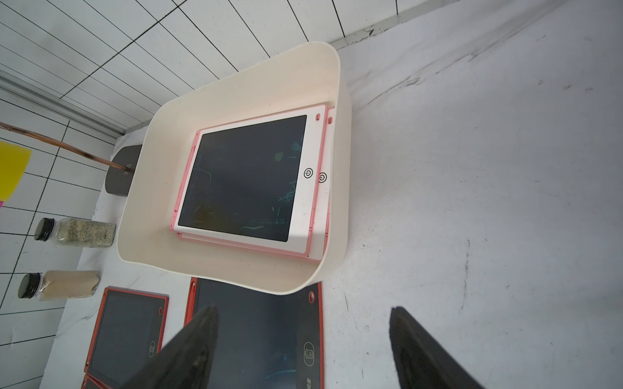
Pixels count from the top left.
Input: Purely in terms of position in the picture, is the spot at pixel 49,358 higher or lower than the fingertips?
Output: Lower
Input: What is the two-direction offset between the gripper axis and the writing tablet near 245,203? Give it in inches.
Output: Left 3.4 in / down 2.5 in
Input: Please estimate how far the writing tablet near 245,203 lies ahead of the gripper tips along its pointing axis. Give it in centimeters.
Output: 21.4 cm
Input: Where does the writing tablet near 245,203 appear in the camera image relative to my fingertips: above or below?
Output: Above
